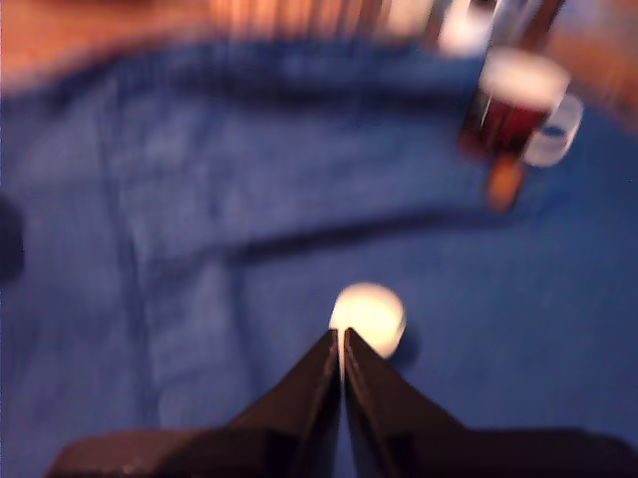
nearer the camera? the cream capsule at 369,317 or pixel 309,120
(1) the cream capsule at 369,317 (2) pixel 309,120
1
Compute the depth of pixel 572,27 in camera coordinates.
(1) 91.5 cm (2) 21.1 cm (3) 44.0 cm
1
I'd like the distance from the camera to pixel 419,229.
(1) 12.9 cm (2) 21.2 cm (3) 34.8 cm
3
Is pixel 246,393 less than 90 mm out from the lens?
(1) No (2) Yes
1
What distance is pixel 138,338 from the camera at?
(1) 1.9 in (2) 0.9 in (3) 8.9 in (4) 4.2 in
3
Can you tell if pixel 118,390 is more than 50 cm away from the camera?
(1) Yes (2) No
2
